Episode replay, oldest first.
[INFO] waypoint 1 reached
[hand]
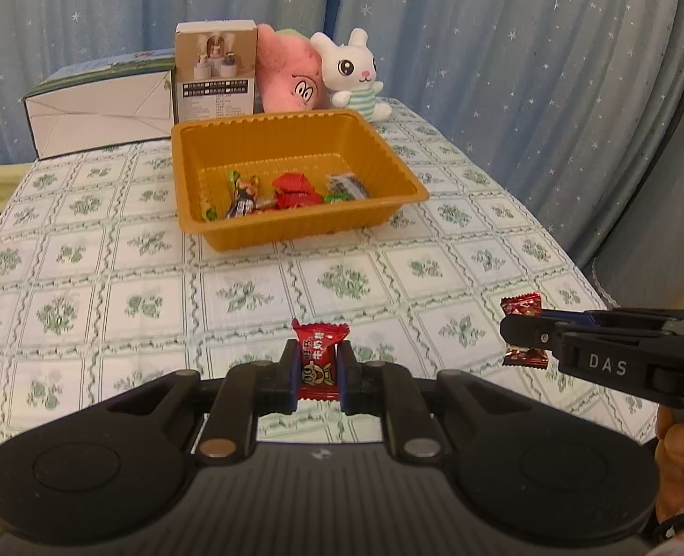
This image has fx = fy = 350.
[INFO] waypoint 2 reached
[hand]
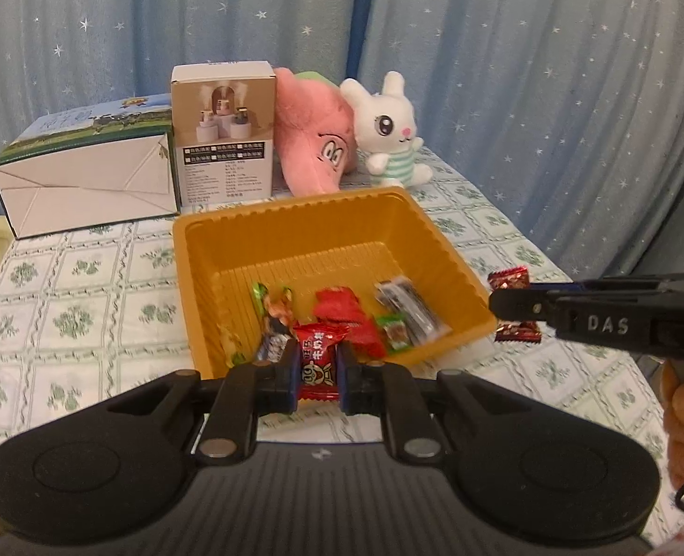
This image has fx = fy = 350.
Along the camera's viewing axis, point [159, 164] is 37cm out.
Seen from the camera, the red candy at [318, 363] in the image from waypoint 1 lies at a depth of 15cm.
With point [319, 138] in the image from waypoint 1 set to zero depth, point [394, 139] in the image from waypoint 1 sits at 12cm.
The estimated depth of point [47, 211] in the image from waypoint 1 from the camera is 34cm.
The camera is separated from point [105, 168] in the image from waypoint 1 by 42cm.
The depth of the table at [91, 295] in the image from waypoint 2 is 31cm.
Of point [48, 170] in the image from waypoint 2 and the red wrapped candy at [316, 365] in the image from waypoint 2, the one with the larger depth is point [48, 170] in the image from waypoint 2.
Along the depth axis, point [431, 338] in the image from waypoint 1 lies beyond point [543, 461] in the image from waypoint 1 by 28cm.
